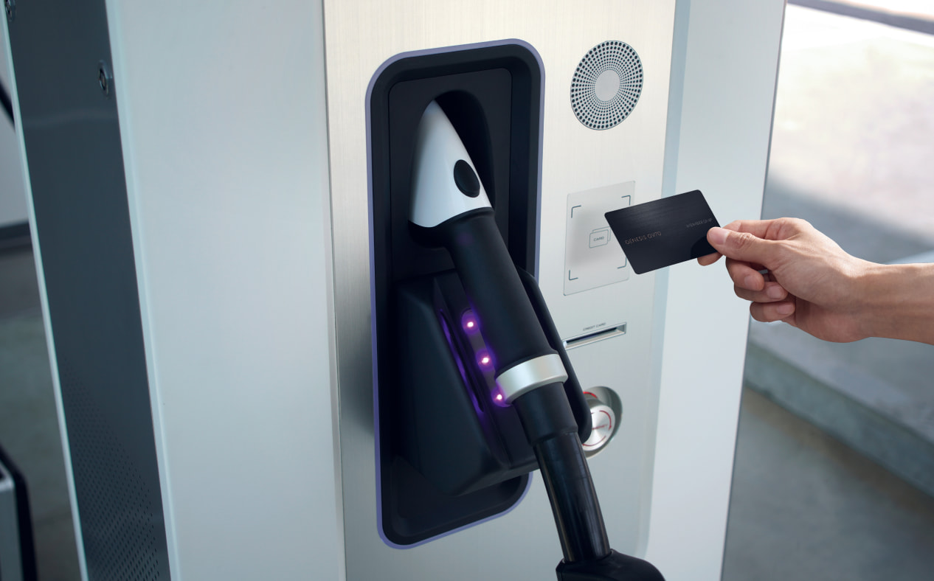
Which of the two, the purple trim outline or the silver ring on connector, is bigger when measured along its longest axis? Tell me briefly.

The purple trim outline wins.

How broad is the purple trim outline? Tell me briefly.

It measures about 133 mm.

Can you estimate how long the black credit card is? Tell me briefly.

92 mm, roughly.

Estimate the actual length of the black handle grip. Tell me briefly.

125 mm.

